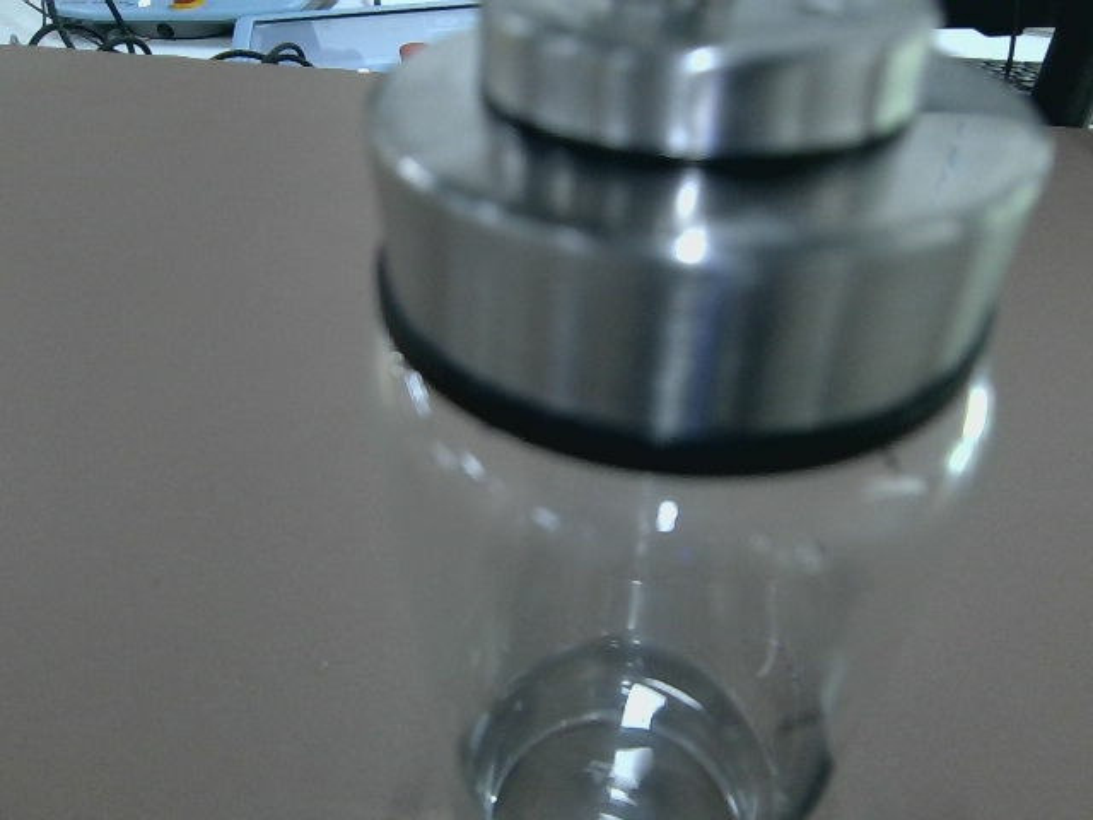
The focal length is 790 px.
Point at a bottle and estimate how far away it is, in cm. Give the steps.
Location: (701, 243)
Opposite edges: (386, 410), (993, 410)
Apparent span = 993 - 386 = 607 px
Real span ≈ 21.6 cm
Distance = focal length · real span / apparent span = 790 · 21.6 / 607 = 28.1 cm
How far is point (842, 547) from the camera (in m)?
0.23
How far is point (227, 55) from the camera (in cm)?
60.6
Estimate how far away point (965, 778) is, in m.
0.18
